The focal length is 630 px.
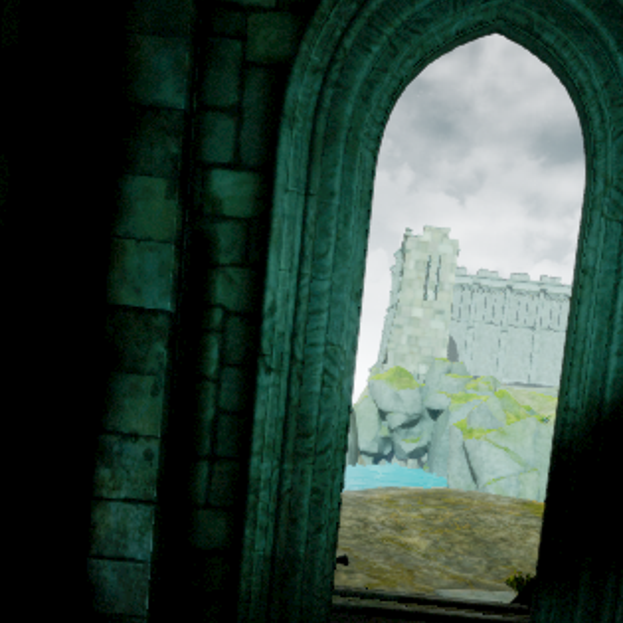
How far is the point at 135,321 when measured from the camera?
3522mm

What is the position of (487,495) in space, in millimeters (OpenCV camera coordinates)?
(4740, 4972, 16158)

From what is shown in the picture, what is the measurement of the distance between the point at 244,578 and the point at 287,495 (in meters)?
0.53

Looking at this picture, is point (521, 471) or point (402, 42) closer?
point (402, 42)

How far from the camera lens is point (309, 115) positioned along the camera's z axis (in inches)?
148

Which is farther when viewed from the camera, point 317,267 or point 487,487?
point 487,487

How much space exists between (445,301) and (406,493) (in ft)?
143

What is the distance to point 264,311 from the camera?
3565 mm

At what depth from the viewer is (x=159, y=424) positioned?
345 cm

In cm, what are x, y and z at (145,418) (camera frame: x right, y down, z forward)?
(-90, 60, 346)

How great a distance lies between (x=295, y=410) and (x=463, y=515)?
10.7 meters

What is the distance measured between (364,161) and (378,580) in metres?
5.88

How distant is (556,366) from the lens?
69.3 metres

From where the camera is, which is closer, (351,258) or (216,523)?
(216,523)

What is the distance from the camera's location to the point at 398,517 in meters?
12.1

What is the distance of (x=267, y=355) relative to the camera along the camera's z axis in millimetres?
3546

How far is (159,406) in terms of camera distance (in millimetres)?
3457

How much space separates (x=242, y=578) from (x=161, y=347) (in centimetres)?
136

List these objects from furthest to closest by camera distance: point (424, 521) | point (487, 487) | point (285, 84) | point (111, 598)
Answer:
point (487, 487)
point (424, 521)
point (285, 84)
point (111, 598)

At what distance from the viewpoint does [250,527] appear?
11.3 feet

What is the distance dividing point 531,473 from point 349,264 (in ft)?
114

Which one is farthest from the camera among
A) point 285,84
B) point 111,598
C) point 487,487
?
point 487,487

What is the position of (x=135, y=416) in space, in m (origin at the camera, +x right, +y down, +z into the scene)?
(-0.95, 0.59, 3.46)
